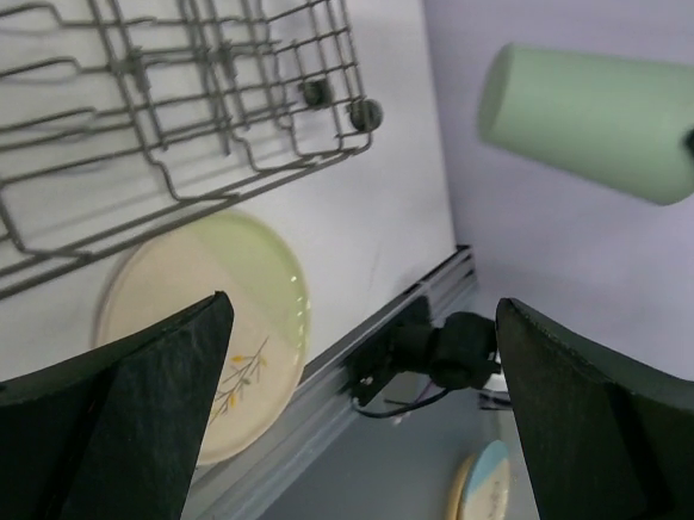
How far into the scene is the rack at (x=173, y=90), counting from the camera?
36.8 cm

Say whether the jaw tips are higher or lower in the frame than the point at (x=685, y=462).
Higher

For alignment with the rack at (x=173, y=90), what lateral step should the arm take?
Left: 16.1 cm

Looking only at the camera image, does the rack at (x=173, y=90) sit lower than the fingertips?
No

